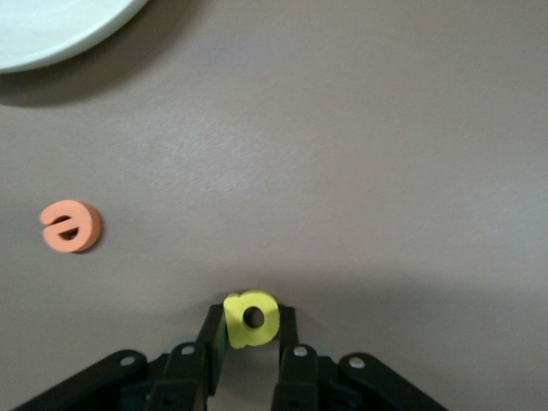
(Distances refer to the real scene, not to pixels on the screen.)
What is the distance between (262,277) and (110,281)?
0.253ft

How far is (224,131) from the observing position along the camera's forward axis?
16.8 cm

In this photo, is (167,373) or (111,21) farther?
(111,21)

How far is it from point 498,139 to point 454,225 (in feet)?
0.158

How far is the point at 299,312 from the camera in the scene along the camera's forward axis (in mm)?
162

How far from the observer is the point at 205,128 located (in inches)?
6.62

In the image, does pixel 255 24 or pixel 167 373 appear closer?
pixel 167 373

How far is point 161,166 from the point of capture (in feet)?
0.551

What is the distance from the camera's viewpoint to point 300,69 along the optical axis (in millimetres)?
168

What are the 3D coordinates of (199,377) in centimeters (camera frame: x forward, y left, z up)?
(10.5, 2.4, -5.4)

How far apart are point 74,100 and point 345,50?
0.142 meters

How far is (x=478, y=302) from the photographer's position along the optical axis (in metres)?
0.159

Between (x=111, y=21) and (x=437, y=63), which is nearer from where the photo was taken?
(x=111, y=21)

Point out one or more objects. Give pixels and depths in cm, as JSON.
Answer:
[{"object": "stem", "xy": [251, 318], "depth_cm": 15.9}]

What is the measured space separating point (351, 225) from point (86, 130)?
14.4 centimetres

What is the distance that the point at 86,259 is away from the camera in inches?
6.57

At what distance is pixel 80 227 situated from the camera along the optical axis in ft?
0.525

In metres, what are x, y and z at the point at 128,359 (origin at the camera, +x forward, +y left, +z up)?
(0.111, 0.050, -0.052)
